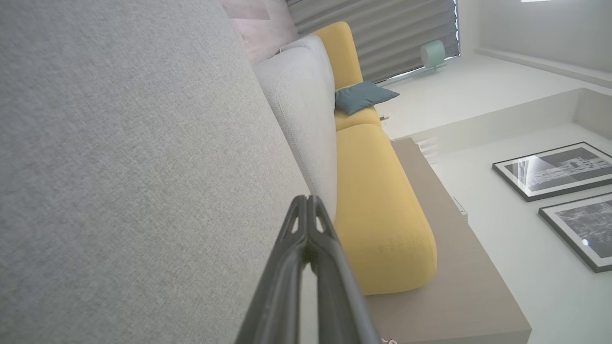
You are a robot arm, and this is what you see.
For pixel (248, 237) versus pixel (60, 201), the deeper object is pixel (248, 237).
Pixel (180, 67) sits 21 centimeters from the camera.
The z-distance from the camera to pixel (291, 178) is 41 centimeters.
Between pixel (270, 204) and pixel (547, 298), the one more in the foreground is pixel (270, 204).
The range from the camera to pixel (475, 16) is 298 centimeters.
